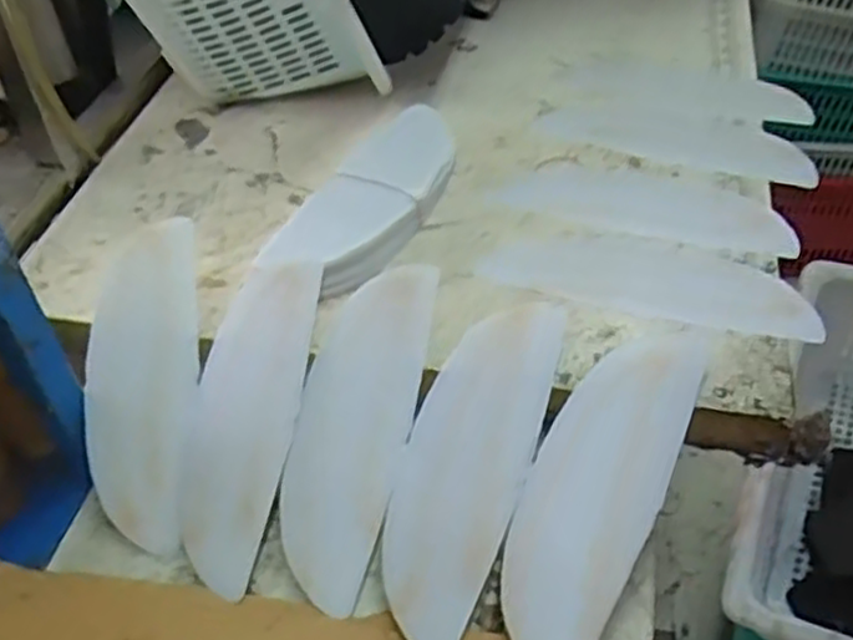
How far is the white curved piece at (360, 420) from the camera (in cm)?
53.0
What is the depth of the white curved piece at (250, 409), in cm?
55.1
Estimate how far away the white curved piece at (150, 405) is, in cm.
56.9
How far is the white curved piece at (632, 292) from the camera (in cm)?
58.0
